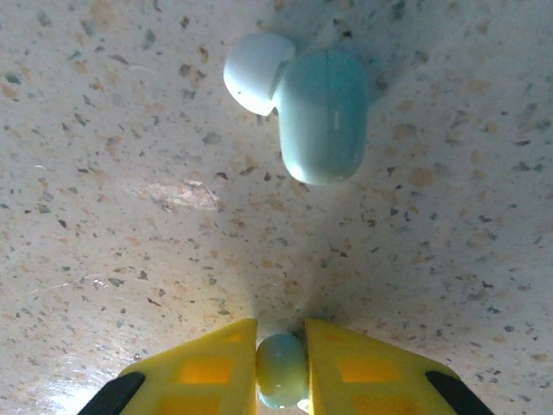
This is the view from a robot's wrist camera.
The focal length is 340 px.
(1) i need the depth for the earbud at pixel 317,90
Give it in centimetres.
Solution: Looks like 5.0 cm.
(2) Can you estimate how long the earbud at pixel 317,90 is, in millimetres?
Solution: Looks like 26 mm.
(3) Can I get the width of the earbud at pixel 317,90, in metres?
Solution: About 0.015 m, judging by the image.
